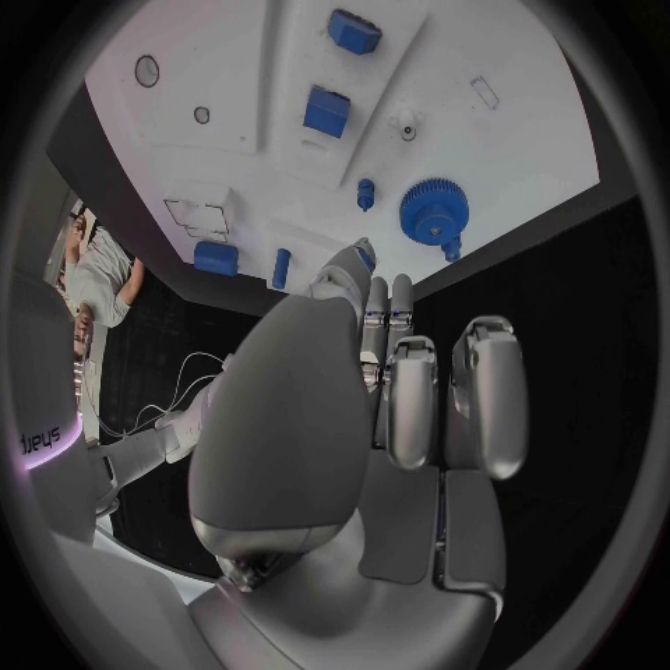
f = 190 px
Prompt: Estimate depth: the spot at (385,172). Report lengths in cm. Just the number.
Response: 11.8

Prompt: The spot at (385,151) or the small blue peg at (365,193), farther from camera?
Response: small blue peg at (365,193)

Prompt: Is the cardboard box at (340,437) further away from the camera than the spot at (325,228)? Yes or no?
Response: not in the image

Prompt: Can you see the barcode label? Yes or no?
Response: no

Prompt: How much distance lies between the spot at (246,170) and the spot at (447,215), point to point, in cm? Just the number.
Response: 16.5

